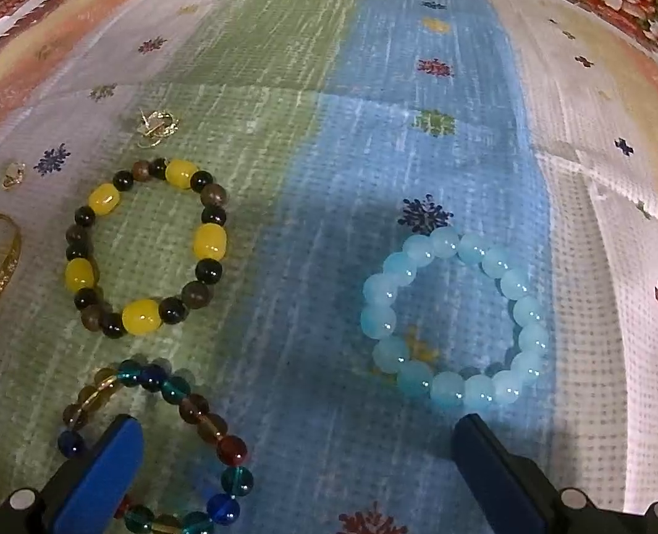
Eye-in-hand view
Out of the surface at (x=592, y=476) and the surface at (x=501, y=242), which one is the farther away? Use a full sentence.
Comparing how far the surface at (x=592, y=476) and the surface at (x=501, y=242) are from the camera, the farther is the surface at (x=501, y=242).

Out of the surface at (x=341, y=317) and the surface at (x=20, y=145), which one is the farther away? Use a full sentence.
Comparing how far the surface at (x=341, y=317) and the surface at (x=20, y=145) are from the camera, the farther is the surface at (x=20, y=145).

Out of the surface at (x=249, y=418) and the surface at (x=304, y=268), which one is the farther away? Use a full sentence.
Comparing how far the surface at (x=249, y=418) and the surface at (x=304, y=268) are from the camera, the farther is the surface at (x=304, y=268).

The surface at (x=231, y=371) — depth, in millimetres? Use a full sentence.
Measured from the camera, the surface at (x=231, y=371) is 116 millimeters away.

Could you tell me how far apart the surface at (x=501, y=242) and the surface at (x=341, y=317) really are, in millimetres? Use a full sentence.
The surface at (x=501, y=242) and the surface at (x=341, y=317) sit about 74 millimeters from each other.

